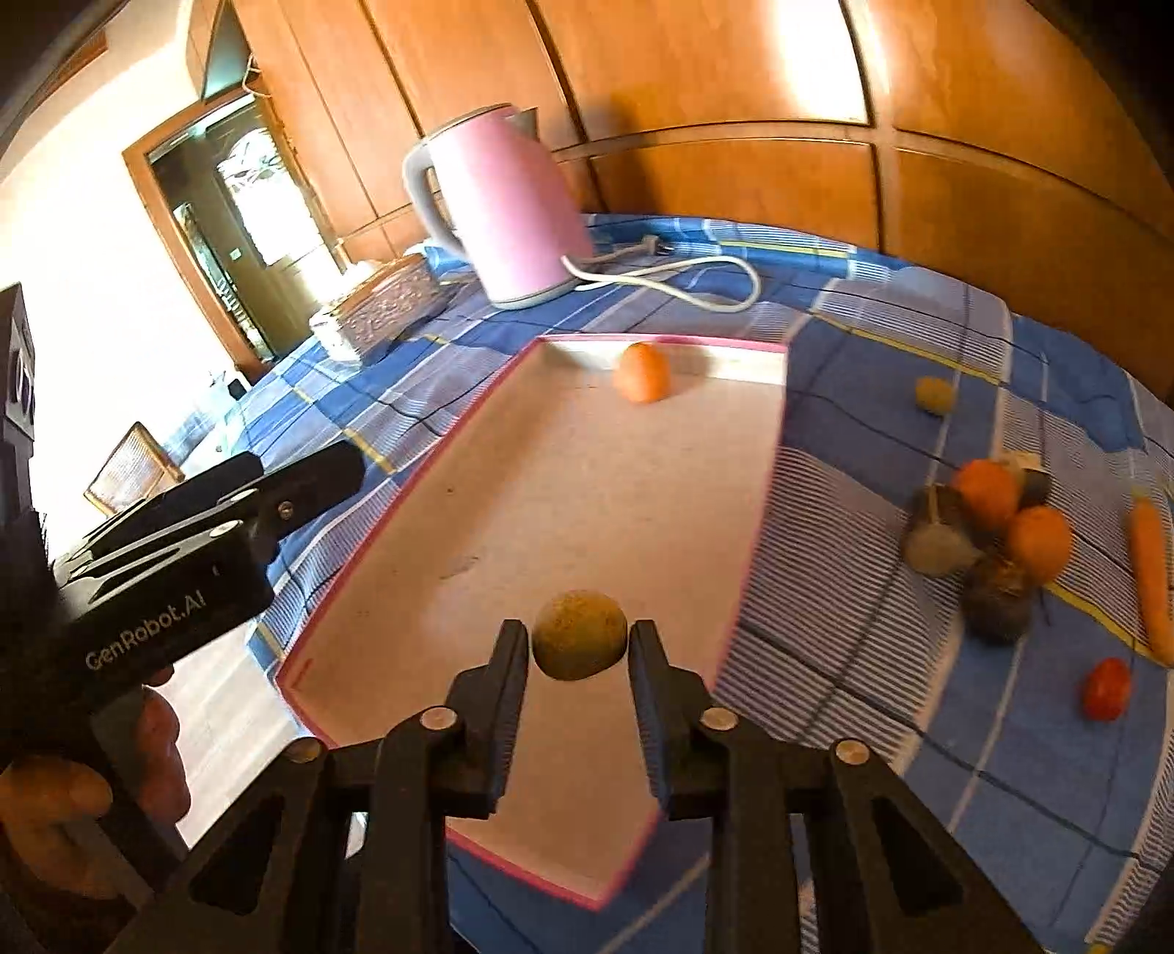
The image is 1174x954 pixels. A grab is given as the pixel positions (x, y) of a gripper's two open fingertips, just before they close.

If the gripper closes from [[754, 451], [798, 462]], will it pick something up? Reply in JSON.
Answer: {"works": false, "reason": "off_balance"}

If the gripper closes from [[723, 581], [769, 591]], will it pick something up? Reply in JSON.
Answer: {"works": true}

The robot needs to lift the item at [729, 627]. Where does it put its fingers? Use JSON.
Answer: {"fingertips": [[728, 549], [781, 560]]}

